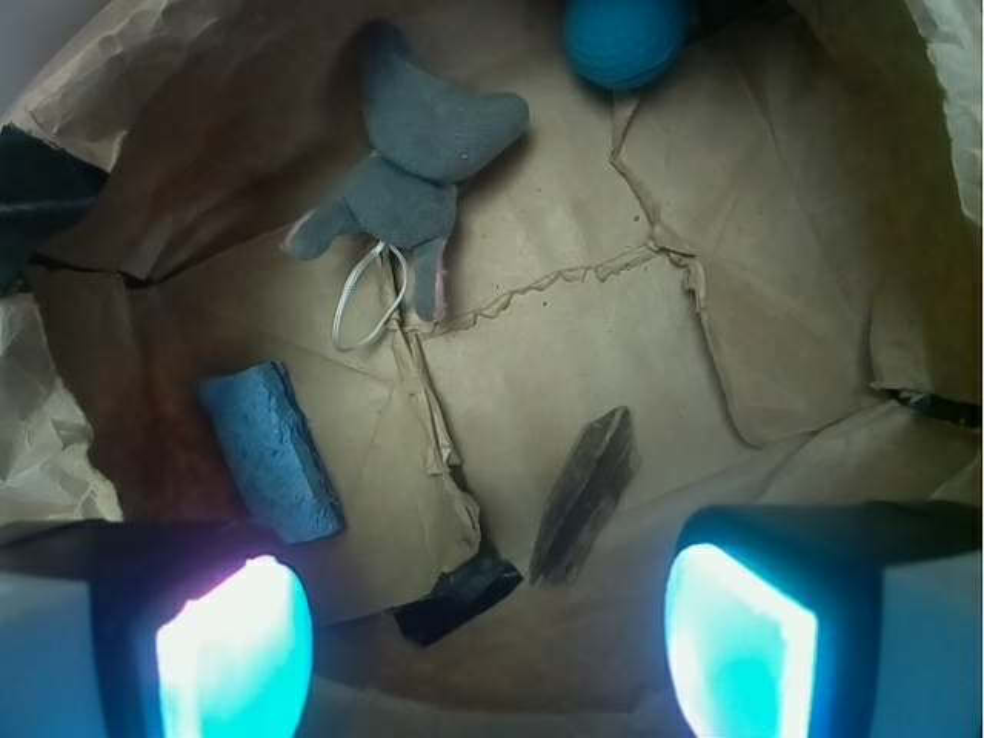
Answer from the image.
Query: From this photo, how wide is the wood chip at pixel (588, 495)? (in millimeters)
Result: Approximately 25 millimeters.
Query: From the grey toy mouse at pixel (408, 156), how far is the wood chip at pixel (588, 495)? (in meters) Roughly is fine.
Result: Approximately 0.13 meters.
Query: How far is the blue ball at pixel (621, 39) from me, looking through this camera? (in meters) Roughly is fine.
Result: Approximately 0.15 meters.
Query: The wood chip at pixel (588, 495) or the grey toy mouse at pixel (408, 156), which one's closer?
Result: The grey toy mouse.
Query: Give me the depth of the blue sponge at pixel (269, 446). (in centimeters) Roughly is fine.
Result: Approximately 18 centimeters.
